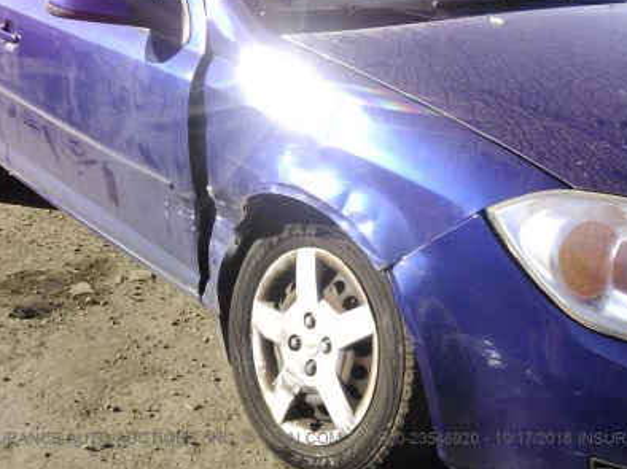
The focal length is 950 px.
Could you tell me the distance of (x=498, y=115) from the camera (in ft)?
7.11

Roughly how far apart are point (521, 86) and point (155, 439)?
144cm

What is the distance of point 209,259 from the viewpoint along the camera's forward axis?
107 inches

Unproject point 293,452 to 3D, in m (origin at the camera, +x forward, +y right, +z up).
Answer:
(2.51, -0.05, -0.58)

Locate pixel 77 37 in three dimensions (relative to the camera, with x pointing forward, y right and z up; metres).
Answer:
(3.10, -0.76, 0.63)

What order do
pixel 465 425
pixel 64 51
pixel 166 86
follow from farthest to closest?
pixel 64 51
pixel 166 86
pixel 465 425

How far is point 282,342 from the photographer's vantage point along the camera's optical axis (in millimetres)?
2494

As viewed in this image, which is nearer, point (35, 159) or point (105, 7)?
point (105, 7)

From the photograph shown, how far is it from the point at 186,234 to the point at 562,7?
144 cm

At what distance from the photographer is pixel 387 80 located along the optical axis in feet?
7.56

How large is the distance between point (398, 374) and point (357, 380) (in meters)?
0.21

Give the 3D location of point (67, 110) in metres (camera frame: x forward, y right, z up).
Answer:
(3.22, -0.82, 0.41)

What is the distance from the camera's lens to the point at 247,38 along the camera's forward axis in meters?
2.53

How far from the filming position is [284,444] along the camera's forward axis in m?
2.53

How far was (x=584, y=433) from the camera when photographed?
1.88 metres

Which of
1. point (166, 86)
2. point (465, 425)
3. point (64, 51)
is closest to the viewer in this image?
point (465, 425)

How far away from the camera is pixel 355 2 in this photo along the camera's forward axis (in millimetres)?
2778

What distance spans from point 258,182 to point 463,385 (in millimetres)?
775

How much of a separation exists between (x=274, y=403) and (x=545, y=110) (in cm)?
104

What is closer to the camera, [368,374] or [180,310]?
[368,374]

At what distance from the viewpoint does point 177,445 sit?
9.04 ft

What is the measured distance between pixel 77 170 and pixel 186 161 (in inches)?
32.0
